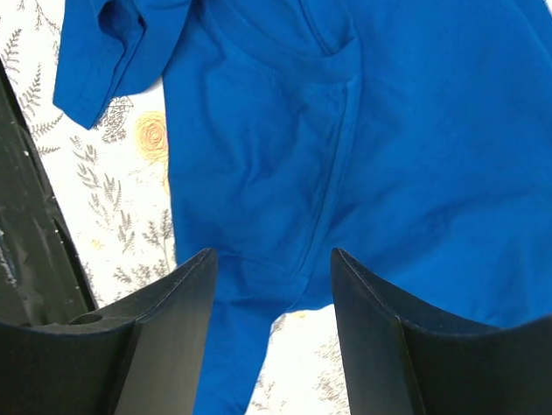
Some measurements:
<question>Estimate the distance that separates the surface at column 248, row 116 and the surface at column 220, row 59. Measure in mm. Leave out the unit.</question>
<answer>43</answer>
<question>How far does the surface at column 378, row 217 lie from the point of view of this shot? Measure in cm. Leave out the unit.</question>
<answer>24.5</answer>
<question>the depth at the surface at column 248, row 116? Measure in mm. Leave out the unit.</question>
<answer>244</answer>
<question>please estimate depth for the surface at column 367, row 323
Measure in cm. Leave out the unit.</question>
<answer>8.8</answer>
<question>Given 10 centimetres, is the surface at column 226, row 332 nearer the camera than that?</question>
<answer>No</answer>
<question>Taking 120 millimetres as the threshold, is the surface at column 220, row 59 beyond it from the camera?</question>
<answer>Yes</answer>
